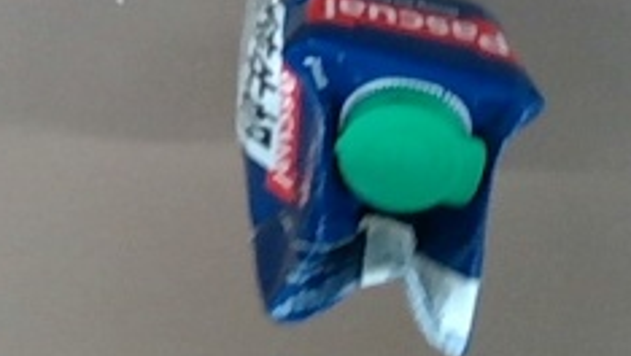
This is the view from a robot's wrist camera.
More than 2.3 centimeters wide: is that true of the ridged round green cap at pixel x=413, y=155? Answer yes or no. yes
